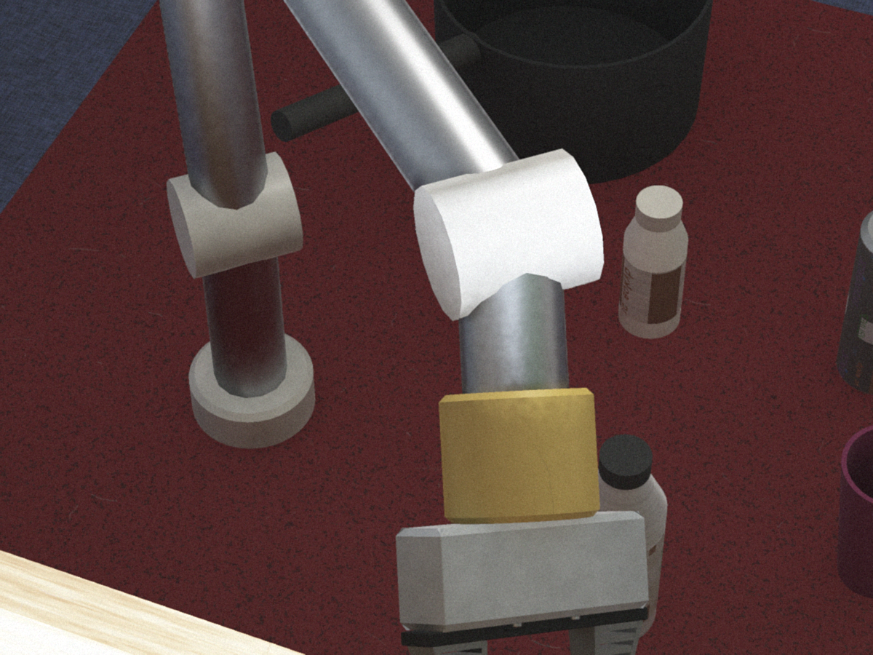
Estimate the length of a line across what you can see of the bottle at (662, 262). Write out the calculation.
Actual size ≈ 4.2 cm
Endpoints: (622, 259), (685, 264)
Size in the image = √((685 − 622)² + (264 − 259)²) = 63 px
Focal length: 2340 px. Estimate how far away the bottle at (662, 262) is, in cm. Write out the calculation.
Distance from the camera = focal length × actual size ÷ size in the image = 2340 × 4.2 ÷ 63 = 156.0 cm
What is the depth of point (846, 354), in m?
1.530
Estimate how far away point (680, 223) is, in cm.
152.0
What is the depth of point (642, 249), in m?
1.519
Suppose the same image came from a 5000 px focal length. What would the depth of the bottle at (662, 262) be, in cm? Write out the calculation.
Distance from the camera = focal length × actual size ÷ size in the image = 5000 × 4.2 ÷ 63 = 333.3 cm
